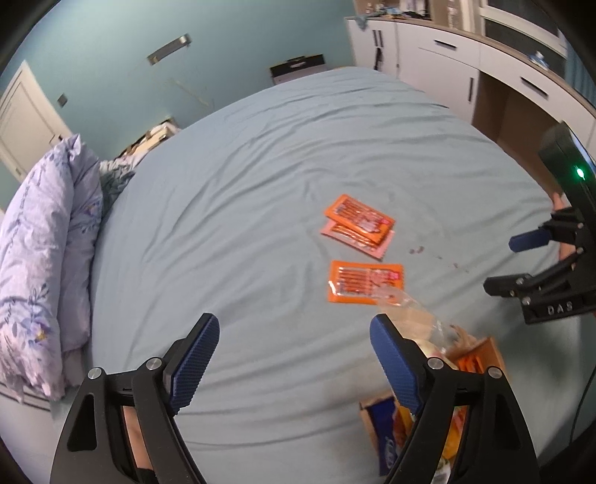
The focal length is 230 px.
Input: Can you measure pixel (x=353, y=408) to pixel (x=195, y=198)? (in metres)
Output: 0.536 m
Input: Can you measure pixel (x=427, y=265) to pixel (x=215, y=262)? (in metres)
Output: 0.356 m
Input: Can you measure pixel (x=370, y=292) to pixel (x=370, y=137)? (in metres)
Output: 0.377 m
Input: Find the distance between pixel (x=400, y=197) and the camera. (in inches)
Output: 14.8 in
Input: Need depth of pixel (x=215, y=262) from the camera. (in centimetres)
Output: 39.9 cm
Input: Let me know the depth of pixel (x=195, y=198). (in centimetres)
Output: 51.3 cm
